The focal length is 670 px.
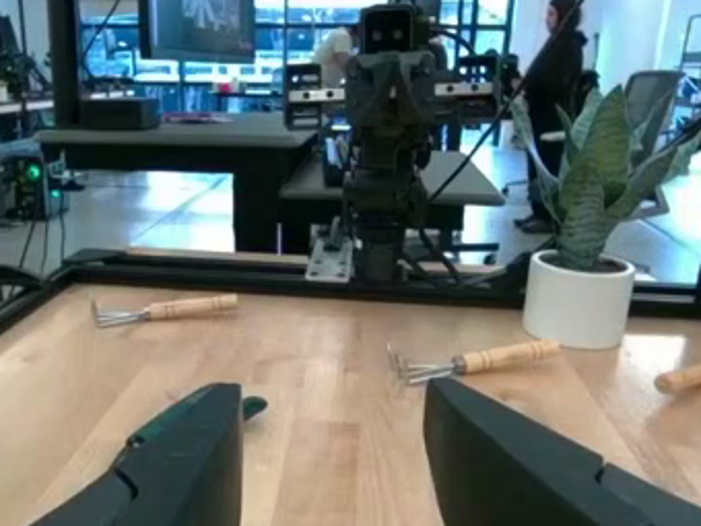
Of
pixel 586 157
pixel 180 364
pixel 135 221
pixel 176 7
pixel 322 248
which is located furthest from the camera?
pixel 135 221

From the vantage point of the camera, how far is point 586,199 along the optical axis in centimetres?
64.8

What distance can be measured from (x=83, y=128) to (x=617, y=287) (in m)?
0.881

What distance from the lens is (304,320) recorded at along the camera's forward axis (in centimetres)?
69.3

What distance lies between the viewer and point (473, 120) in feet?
1.932

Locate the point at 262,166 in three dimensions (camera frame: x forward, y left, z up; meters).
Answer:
(1.041, 0.139, 0.151)

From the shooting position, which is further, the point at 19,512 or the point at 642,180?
the point at 642,180

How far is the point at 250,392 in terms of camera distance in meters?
0.529

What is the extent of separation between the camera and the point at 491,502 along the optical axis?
0.272ft

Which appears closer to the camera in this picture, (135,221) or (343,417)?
(343,417)

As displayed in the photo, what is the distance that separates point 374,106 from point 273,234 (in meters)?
0.530

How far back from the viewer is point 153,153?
42.28 inches

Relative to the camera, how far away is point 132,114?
43.36 inches

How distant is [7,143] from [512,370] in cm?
483.3

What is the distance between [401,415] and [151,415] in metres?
0.187

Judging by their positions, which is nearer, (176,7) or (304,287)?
(304,287)

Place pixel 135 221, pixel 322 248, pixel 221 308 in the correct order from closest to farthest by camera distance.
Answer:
pixel 221 308 < pixel 322 248 < pixel 135 221

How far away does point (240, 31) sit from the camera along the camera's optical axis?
142.9cm

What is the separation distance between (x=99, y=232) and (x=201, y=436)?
11.801ft

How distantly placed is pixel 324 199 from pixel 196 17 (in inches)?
16.28

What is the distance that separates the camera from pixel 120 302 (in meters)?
0.708

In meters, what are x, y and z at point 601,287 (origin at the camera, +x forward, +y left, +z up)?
(0.649, -0.228, -0.024)

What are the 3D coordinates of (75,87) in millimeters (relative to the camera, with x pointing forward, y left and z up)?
(1100, 470, 300)
